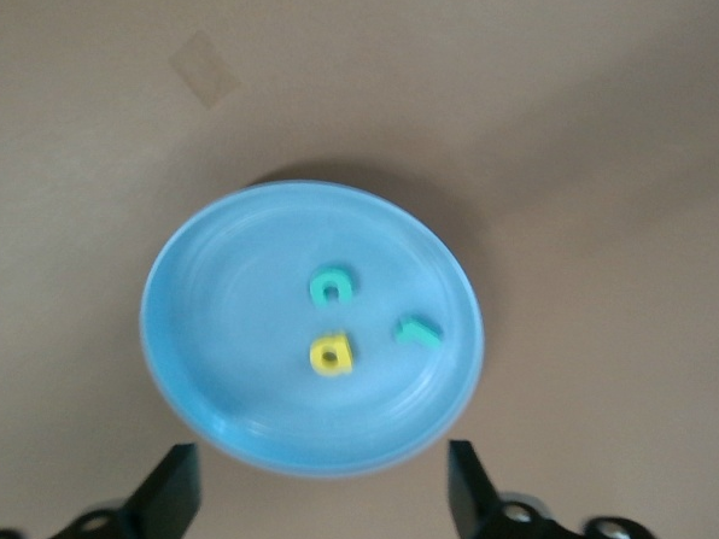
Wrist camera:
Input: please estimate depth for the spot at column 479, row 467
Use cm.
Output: 13.1 cm
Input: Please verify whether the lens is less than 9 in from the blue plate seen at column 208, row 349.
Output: nope
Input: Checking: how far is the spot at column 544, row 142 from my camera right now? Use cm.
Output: 24.4 cm
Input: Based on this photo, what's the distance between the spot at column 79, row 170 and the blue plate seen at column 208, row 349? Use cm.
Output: 12.6 cm
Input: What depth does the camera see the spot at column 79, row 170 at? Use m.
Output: 0.258 m
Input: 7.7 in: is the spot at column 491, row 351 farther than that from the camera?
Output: yep
